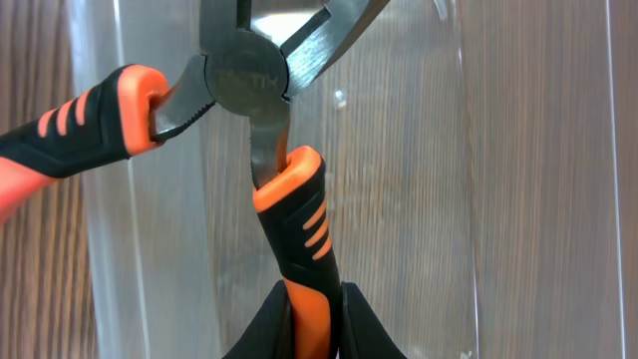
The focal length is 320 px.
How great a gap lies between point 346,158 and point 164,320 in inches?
5.49

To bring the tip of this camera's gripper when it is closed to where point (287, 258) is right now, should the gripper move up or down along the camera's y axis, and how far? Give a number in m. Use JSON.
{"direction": "up", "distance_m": 0.017}

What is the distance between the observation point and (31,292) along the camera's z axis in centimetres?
17.0

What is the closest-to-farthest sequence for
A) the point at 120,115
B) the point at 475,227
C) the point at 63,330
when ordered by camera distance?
the point at 120,115 → the point at 63,330 → the point at 475,227

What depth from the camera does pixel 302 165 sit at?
0.236 ft

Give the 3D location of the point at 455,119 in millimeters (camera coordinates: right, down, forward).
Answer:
(89, -38, 206)

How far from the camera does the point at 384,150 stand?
7.84 inches

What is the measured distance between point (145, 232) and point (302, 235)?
14.1 centimetres

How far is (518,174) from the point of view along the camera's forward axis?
215 mm

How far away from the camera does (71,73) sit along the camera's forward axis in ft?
0.563

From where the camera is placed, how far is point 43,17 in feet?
0.555

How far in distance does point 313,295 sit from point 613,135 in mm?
265

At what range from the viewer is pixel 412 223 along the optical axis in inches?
7.99

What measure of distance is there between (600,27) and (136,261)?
33.7cm

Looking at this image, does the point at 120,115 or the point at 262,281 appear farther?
the point at 262,281

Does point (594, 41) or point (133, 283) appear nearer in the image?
point (133, 283)

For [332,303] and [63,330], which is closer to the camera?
[332,303]

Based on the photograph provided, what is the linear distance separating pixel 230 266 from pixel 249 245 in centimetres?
1.6

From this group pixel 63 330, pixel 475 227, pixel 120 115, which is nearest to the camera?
pixel 120 115

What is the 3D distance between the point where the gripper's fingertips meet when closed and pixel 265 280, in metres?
0.102

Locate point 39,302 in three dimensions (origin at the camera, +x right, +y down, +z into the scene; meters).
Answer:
(-0.148, 0.066, 0.171)

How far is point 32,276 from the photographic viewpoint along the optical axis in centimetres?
17.0

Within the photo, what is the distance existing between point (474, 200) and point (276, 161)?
177 mm

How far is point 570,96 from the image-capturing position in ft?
0.722

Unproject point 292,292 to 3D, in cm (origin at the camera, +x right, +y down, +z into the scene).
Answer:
(-0.6, 2.7, 7.6)

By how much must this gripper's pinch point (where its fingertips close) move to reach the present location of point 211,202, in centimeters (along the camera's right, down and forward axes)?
(-5.9, -2.1, 8.9)

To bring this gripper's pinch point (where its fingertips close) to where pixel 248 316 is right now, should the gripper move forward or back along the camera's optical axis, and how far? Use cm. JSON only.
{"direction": "forward", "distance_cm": 9.3}
